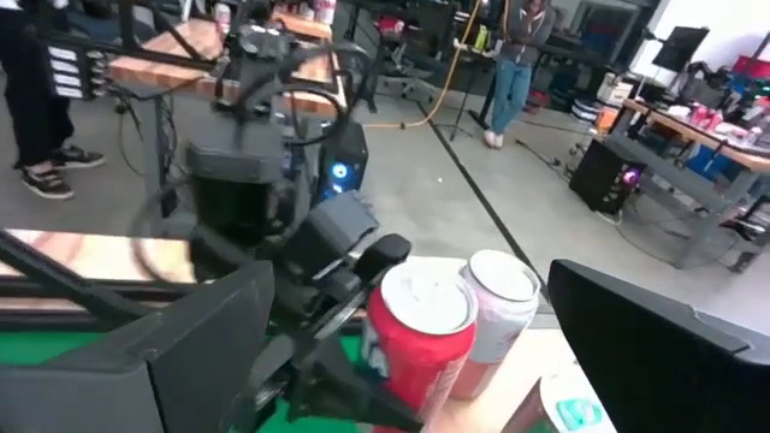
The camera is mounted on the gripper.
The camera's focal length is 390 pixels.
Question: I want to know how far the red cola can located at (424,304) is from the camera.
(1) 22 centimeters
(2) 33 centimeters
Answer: 1

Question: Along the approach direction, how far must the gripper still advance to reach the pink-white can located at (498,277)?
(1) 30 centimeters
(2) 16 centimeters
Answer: 2

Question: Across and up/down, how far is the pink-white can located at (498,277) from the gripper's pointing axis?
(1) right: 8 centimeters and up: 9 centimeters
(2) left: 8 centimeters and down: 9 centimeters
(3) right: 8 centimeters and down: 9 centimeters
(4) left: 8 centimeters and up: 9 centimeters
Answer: 3

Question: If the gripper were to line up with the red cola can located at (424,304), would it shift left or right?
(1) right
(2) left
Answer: 1

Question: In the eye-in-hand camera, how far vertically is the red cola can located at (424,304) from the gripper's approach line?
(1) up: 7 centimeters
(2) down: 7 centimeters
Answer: 2

